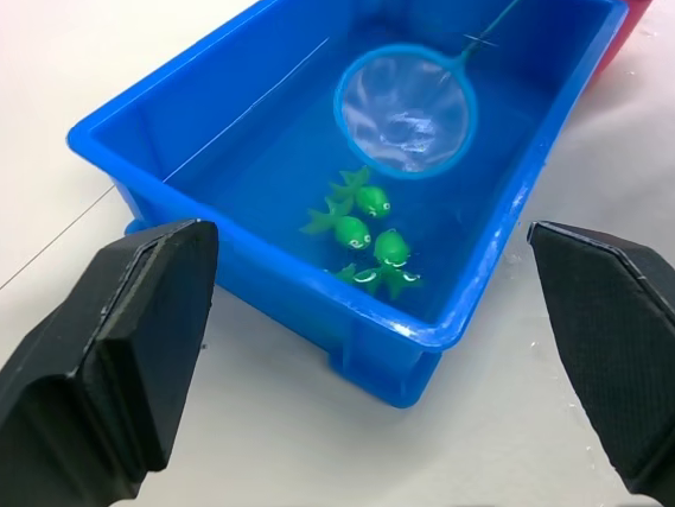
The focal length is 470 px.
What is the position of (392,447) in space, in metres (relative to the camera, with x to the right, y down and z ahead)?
(0.025, 0.089, 0.213)

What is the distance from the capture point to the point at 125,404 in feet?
0.21

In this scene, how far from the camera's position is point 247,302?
0.792ft

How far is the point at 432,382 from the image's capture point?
0.753 ft

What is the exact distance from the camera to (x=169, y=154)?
24.7 centimetres

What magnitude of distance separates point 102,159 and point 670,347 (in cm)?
20.1

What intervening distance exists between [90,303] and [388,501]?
0.18 m

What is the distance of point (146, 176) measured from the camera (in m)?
0.19

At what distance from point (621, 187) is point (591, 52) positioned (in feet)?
0.36

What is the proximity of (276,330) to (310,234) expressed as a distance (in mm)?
53

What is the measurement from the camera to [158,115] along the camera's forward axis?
22.8cm

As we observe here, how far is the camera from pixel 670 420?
60mm

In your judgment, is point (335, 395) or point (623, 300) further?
point (335, 395)

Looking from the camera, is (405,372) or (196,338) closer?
(196,338)

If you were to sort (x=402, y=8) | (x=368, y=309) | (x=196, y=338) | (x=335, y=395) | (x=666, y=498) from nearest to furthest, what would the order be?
(x=666, y=498) → (x=196, y=338) → (x=368, y=309) → (x=335, y=395) → (x=402, y=8)

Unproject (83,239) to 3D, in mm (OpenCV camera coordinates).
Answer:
(-144, -8, 266)

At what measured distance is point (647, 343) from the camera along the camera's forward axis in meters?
0.06
